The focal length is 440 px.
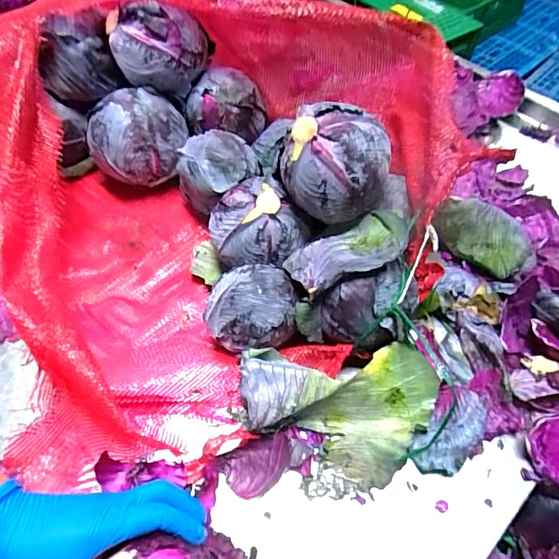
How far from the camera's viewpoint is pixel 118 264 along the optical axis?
64.6 cm

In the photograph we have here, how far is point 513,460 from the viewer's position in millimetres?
508

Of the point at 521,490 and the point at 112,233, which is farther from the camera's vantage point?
the point at 112,233

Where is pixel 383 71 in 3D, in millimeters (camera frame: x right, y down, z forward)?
(182, -363, 776)

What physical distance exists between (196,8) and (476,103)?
20.67 inches

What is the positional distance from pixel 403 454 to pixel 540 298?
28.8 cm

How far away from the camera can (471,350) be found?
0.56m

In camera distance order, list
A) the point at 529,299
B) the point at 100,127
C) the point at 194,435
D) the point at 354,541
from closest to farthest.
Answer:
1. the point at 354,541
2. the point at 194,435
3. the point at 529,299
4. the point at 100,127

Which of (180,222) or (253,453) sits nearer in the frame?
(253,453)

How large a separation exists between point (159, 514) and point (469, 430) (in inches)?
13.64

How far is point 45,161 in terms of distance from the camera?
1.921 ft

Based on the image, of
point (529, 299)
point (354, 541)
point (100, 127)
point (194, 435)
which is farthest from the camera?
point (100, 127)

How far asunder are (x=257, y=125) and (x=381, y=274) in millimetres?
368

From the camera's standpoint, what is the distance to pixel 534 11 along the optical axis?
2.17 metres

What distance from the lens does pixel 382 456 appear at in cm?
48.2

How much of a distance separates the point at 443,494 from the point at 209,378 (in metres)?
0.29

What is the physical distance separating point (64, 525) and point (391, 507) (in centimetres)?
33.0

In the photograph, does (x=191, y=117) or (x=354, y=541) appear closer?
(x=354, y=541)

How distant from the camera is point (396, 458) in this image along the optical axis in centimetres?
46.8

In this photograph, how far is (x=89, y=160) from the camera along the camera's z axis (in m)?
0.74

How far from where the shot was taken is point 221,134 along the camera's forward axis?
2.145ft

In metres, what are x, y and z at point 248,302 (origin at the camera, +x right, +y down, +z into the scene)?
(-0.036, 0.026, 0.508)

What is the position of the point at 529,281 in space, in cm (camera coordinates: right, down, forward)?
(32.8, 0.2, 58.1)
